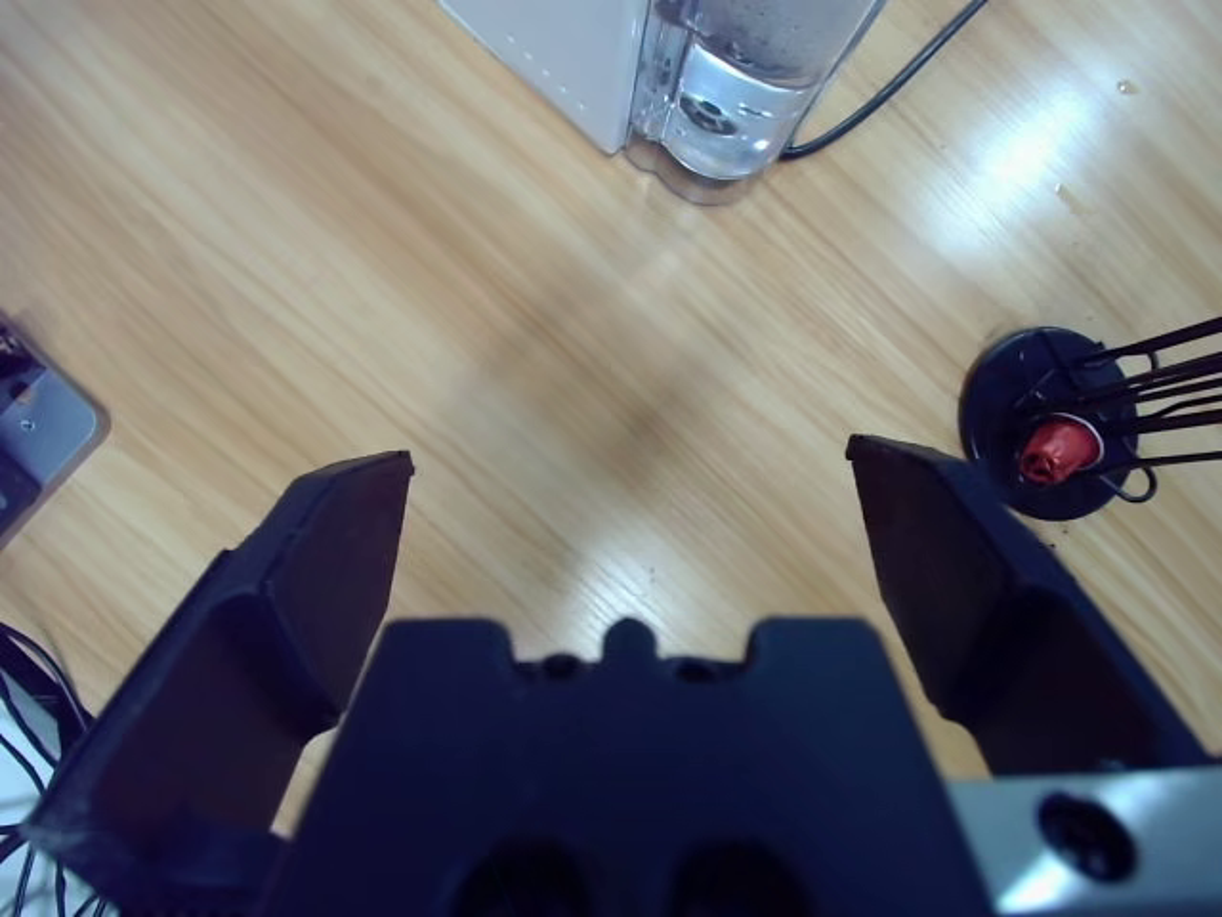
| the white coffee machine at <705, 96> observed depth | 238 mm |
